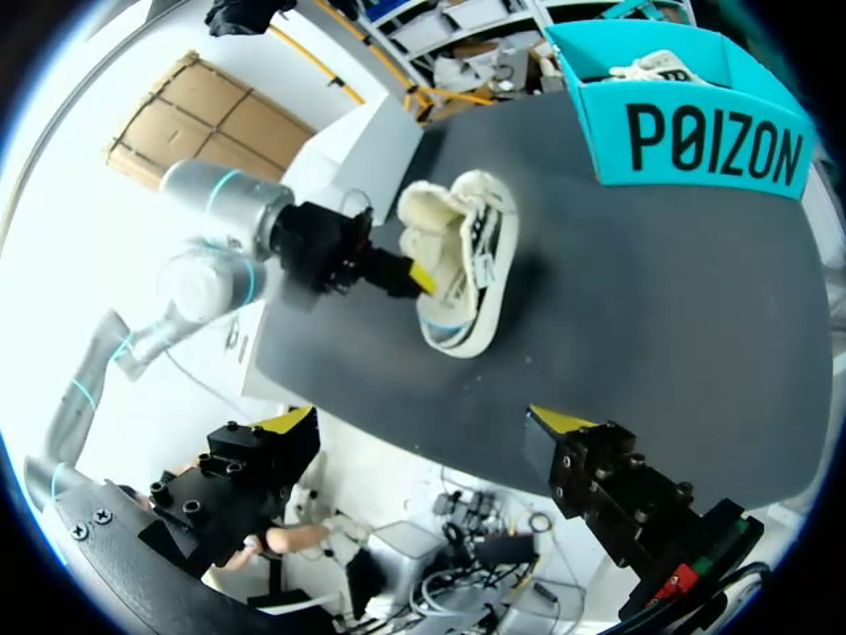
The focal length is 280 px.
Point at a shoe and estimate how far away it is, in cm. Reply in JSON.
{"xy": [444, 225], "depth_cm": 33.9}
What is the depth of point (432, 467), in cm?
95.3
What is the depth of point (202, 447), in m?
1.119
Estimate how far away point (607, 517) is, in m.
0.043
